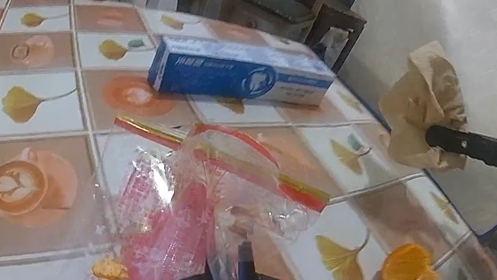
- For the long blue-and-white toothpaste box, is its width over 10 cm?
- no
